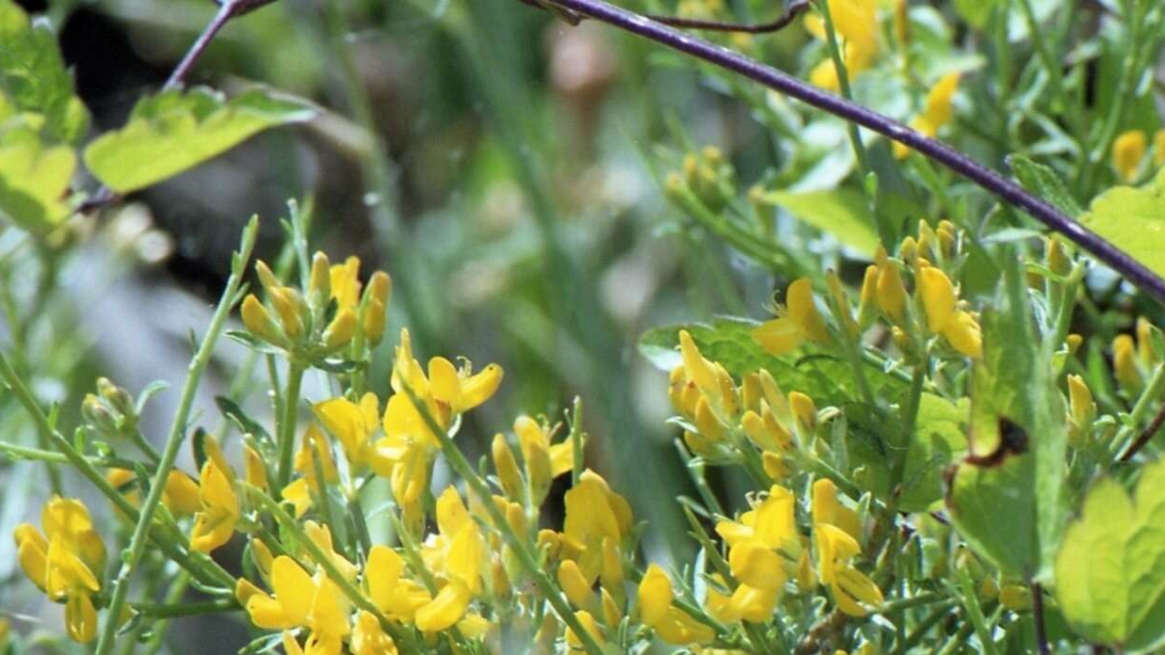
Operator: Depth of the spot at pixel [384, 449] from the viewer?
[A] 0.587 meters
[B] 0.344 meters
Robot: B
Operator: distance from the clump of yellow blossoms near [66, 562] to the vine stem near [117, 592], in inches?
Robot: 0.5 inches
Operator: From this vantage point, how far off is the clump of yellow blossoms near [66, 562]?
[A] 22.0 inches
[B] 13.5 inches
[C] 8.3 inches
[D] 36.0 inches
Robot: B
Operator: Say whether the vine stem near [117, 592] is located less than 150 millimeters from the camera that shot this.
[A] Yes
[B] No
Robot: B
